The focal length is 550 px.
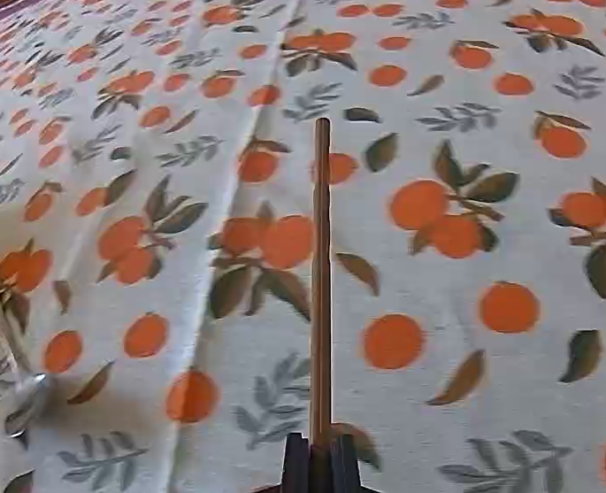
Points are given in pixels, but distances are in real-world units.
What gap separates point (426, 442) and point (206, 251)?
12.3cm

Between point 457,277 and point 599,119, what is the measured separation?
11.8 centimetres

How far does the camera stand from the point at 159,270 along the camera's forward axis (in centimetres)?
22.9

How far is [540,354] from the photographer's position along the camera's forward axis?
0.161m

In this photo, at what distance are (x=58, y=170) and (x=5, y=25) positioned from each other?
0.520 metres

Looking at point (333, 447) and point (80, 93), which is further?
point (80, 93)

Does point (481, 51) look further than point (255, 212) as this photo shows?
Yes

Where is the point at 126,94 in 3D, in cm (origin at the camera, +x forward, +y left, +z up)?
(35.2, 12.0, 10.7)

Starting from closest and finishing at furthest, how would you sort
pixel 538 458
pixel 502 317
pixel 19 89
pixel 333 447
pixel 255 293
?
pixel 333 447 < pixel 538 458 < pixel 502 317 < pixel 255 293 < pixel 19 89

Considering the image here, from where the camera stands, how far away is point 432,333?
176 millimetres

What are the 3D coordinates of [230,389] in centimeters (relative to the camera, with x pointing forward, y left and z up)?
(18.2, 2.5, -4.9)

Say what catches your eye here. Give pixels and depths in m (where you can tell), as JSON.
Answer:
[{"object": "table", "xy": [500, 165], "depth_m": 0.220}, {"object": "brown wooden chopstick", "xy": [320, 271]}]

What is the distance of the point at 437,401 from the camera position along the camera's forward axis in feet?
0.526

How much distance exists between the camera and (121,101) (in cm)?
34.8

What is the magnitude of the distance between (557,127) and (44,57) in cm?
46.3

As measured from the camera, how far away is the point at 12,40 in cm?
57.6

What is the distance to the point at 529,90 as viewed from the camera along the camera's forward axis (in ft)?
0.821

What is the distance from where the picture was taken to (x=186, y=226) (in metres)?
0.243
